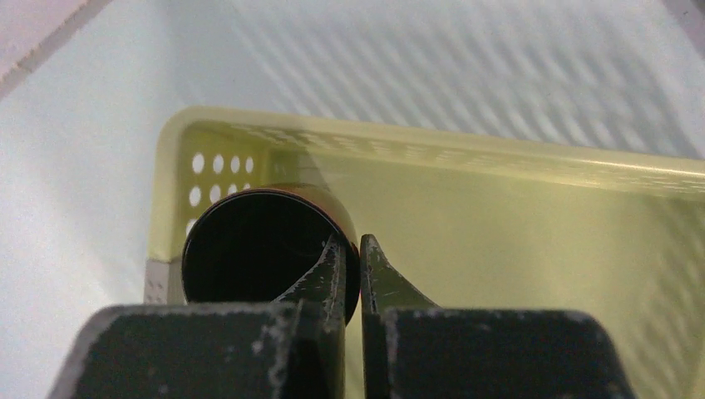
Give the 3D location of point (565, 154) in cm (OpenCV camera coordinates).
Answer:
(7.5, -1.7, 12.7)

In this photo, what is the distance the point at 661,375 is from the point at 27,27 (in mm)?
454

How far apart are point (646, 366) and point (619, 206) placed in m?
0.09

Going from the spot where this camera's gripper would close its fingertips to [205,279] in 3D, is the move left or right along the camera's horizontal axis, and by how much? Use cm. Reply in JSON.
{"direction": "left", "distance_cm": 5.7}

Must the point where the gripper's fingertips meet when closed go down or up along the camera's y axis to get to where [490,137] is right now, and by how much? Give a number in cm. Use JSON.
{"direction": "up", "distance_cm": 4.1}

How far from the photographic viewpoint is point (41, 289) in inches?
10.26

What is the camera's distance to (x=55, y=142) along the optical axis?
25.1cm

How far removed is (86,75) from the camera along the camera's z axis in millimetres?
244

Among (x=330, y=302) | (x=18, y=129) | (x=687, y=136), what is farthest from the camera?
(x=18, y=129)

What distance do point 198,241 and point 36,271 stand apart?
220 mm

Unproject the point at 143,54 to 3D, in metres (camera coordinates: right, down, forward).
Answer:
(-0.141, -0.098, 0.236)

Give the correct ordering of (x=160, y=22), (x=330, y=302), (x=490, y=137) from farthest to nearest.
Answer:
(x=160, y=22) > (x=490, y=137) > (x=330, y=302)

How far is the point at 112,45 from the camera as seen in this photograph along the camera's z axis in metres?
0.24

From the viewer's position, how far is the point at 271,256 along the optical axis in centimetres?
16.3

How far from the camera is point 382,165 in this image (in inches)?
8.46

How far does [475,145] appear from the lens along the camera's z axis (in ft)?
0.43

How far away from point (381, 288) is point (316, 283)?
0.055ft

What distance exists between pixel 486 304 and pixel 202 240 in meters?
0.16

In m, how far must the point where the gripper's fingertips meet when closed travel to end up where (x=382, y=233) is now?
0.07

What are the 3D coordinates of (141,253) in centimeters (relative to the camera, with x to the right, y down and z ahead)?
(-14.8, 3.7, 24.6)

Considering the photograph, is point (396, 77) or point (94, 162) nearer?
point (396, 77)

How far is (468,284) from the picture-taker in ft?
0.70

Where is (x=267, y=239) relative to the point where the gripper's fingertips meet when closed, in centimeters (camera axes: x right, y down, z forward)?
(-3.9, 0.1, 1.4)

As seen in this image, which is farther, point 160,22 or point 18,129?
point 18,129

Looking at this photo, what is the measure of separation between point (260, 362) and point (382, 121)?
196mm

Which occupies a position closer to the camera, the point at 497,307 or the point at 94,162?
the point at 497,307

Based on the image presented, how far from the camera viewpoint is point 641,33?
0.19 m
